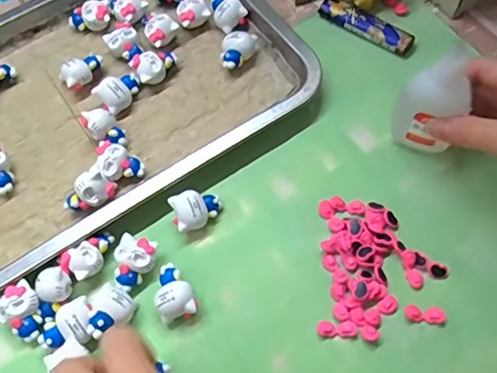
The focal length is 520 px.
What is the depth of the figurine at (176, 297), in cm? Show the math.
Edge pixels: (163, 265), (188, 317)
Real size ≈ 3.6 cm
Size in the image = sqrt((188 - 163)^2 + (317 - 265)^2) = 58 px
Distance = focal length * real size / size in the image = 520 * 3.6 / 58 = 32.3 cm
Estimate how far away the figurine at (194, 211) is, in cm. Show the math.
Edge pixels: (173, 222), (221, 206)
Real size ≈ 3.4 cm
Size in the image = sqrt((221 - 173)^2 + (222 - 206)^2) = 51 px
Distance = focal length * real size / size in the image = 520 * 3.4 / 51 = 34.7 cm
